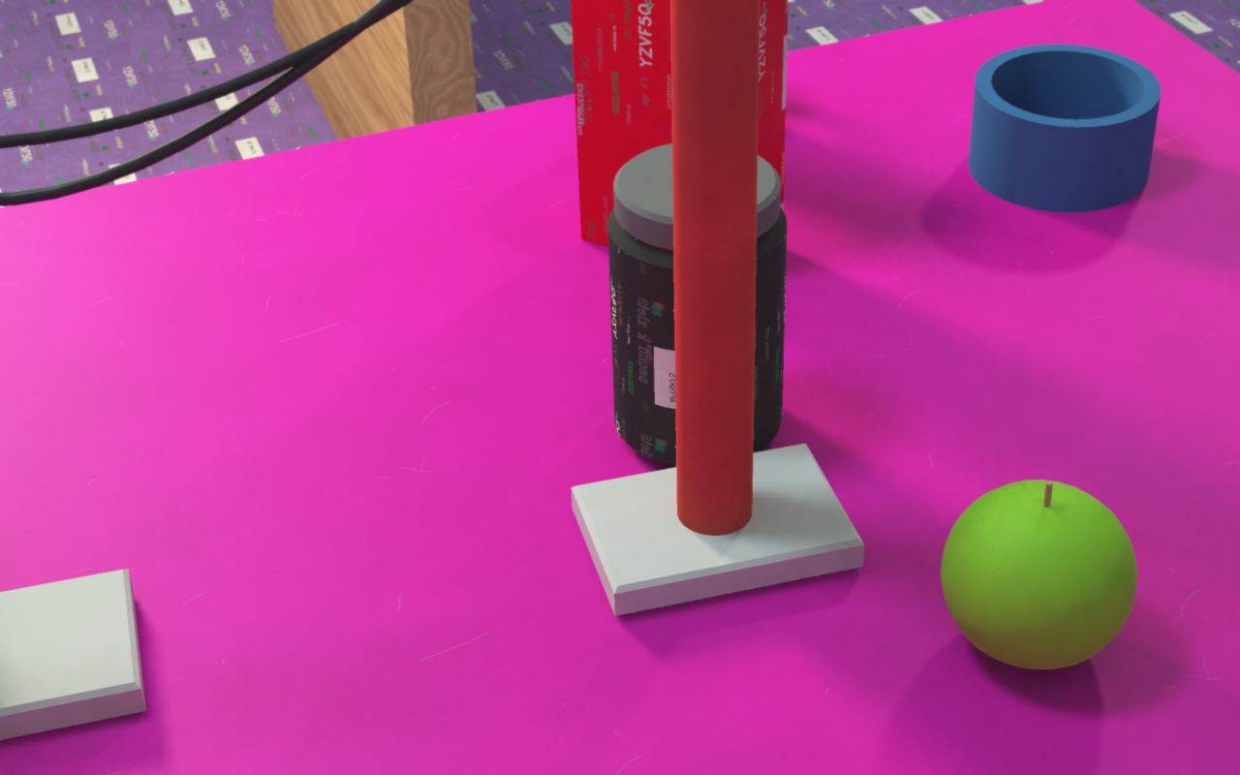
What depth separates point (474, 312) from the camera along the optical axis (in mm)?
941

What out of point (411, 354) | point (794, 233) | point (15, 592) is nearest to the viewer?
point (15, 592)

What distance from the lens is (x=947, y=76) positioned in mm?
1127

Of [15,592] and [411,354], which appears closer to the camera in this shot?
[15,592]

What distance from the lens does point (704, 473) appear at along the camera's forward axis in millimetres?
763

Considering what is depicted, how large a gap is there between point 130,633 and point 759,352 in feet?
0.878

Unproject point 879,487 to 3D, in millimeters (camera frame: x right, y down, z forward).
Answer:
(107, 41, 825)

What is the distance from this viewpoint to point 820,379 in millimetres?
890

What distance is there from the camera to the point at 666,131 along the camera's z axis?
930mm

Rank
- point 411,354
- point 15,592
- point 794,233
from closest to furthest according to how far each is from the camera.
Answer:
point 15,592 → point 411,354 → point 794,233

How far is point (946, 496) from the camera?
820 millimetres

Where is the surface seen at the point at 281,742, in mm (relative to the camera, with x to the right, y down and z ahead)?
(-121, 127, 716)

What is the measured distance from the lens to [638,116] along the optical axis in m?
0.933

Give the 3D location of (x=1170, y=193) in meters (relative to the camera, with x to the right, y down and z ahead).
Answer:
(0.278, -0.098, 1.014)

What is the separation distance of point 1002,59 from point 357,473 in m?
0.416

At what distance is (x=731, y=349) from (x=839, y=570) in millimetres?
108

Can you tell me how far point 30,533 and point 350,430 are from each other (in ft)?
0.458

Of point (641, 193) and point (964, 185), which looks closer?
point (641, 193)

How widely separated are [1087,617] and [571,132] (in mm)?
481

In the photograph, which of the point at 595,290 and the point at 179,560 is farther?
the point at 595,290

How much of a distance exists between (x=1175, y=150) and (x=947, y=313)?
204 millimetres

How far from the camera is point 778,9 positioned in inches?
35.40

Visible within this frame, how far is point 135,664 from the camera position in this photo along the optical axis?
0.730m
